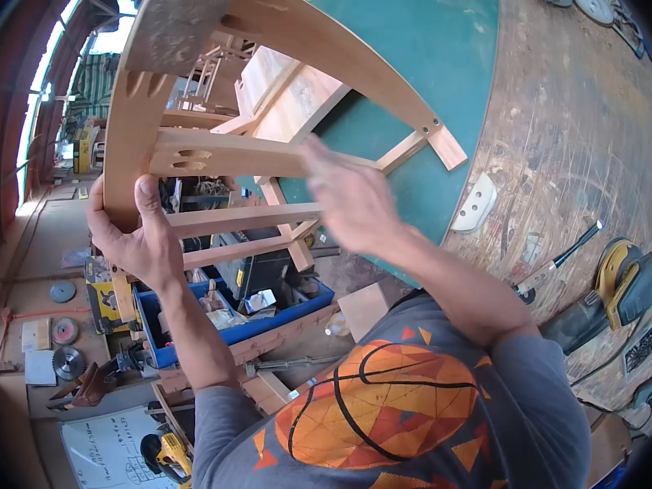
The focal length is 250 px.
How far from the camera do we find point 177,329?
10.07 inches

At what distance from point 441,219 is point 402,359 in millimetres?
237

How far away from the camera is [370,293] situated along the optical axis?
1296mm

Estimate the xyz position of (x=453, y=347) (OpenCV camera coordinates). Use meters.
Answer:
(0.179, 0.145, 0.298)

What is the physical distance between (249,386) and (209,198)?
1792 mm

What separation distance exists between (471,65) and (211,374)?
67.9cm

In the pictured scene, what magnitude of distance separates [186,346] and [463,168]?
1.621 feet

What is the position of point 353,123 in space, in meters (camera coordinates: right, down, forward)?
(0.059, -0.253, 0.484)

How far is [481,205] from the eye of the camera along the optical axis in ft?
1.23

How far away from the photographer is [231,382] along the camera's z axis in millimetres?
327

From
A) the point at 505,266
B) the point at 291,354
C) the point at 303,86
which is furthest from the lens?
the point at 291,354

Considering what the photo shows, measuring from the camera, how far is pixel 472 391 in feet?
0.55

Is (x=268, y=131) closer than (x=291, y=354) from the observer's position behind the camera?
Yes

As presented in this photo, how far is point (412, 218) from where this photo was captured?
435 mm

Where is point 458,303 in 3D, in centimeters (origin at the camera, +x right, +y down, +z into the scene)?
(15.7, 7.0, 26.1)

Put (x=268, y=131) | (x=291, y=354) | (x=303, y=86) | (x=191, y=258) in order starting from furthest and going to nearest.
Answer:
(x=291, y=354)
(x=268, y=131)
(x=303, y=86)
(x=191, y=258)

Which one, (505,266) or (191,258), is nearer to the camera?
(505,266)

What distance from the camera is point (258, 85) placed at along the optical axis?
0.63 meters

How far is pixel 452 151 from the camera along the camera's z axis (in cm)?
34.8

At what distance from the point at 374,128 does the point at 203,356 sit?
0.50 metres

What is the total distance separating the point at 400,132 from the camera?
17.01 inches

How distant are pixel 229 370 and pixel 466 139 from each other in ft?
1.76
